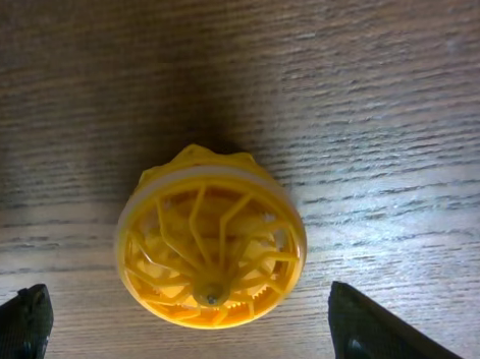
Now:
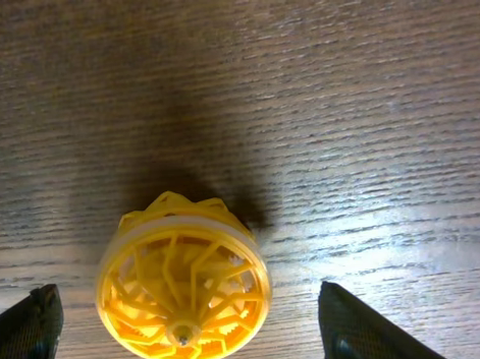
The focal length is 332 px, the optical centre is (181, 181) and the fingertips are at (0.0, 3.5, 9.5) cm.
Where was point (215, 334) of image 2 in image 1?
[243, 295]
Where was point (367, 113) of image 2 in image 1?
[421, 55]
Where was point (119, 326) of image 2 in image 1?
[140, 286]
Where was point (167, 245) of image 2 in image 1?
[194, 198]
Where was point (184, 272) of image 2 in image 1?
[212, 227]
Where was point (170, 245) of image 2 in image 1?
[197, 197]
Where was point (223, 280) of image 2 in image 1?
[254, 237]
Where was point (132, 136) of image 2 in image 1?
[155, 82]
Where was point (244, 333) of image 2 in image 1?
[273, 295]
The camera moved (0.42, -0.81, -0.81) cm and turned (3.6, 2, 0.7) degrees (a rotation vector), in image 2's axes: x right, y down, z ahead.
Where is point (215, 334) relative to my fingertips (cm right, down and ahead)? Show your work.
In image 1: (243, 295)
Lens distortion: small
Without the rotation = (243, 295) rotated by (-3.6, -2, -0.7) degrees = (234, 317)
Disparity in x = 234 − 215 = 19 px
Pixels from centre = 234 − 181 = 53 px
Depth = (focal length × move right − pixels from centre × move ahead) / disparity = (332 × 0.42 − 53 × (-0.81)) / 19 = (139.44 − (-42.93)) / 19 = 182.37 / 19 = 9.6 cm
Right of the camera = (x − centre x) × depth / focal length = (215 − 181) × 9.6 / 332 = 1.0 cm
Down from the camera = (y − centre y) × depth / focal length = (334 − 181) × 9.6 / 332 = 4.4 cm
Offset = (right, down, depth) − fingertips = (1.0, 4.4, 9.6) − (0.0, 3.5, 9.5) = (1.0, 0.9, 0.1) cm
Is that point where the fingertips would close? yes
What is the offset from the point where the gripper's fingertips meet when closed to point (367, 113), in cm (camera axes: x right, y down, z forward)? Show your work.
In image 1: (421, 55)
Lens distortion: small
Without the rotation = (421, 55) rotated by (-3.6, -2, -0.7) degrees = (398, 78)
Disparity in y = 78 − 113 = -35 px
Pixels from centre = 78 − 181 = -103 px
Depth = (focal length × move down − pixels from centre × move ahead) / disparity = (332 × (-0.81) − (-103) × (-0.81)) / (-35) = (-268.92 − 83.43) / (-35) = -352.35 / (-35) = 10.1 cm
Right of the camera = (x − centre x) × depth / focal length = (367 − 181) × 10.1 / 332 = 5.7 cm
Down from the camera = (y − centre y) × depth / focal length = (113 − 181) × 10.1 / 332 = -2.1 cm
Offset = (right, down, depth) − fingertips = (5.7, -2.1, 10.1) − (0.0, 3.5, 9.5) = (5.7, -5.6, 0.6) cm
Is that point where the fingertips would close? no
